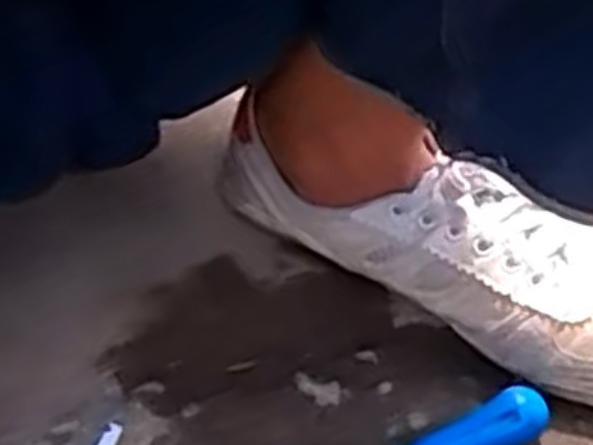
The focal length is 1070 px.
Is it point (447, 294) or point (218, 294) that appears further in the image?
point (218, 294)

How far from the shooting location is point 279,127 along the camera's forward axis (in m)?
0.506

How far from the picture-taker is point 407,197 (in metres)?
0.491

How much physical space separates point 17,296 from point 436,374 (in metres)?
0.210

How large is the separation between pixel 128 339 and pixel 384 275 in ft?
0.427

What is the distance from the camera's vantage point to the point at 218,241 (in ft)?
1.887

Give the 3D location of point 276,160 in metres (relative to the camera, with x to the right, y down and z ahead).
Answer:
(-0.009, -0.030, 0.531)

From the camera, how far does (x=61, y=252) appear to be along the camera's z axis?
562 mm

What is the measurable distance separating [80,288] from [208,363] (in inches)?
3.05

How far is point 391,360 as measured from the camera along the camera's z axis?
20.63 inches

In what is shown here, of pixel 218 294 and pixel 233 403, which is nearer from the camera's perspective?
pixel 233 403

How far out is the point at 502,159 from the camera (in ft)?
1.254

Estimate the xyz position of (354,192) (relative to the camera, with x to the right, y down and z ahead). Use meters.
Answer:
(0.027, -0.013, 0.494)

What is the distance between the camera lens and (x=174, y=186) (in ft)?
1.932

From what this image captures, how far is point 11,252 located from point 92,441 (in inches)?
4.65

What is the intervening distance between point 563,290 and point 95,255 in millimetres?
238

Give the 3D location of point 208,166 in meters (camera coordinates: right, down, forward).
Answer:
(-0.048, -0.030, 0.599)

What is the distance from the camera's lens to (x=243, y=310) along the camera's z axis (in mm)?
549

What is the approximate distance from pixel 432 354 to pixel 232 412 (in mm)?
104

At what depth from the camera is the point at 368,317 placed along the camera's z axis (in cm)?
54.6
